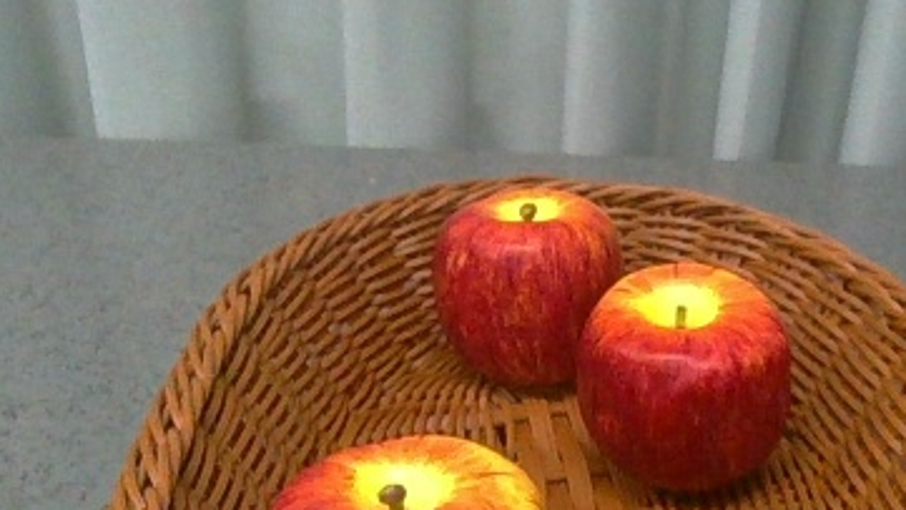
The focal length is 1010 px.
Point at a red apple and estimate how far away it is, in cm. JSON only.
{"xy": [523, 257], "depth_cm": 34.6}
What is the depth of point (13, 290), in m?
0.479
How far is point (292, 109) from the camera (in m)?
0.692
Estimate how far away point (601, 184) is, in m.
0.424
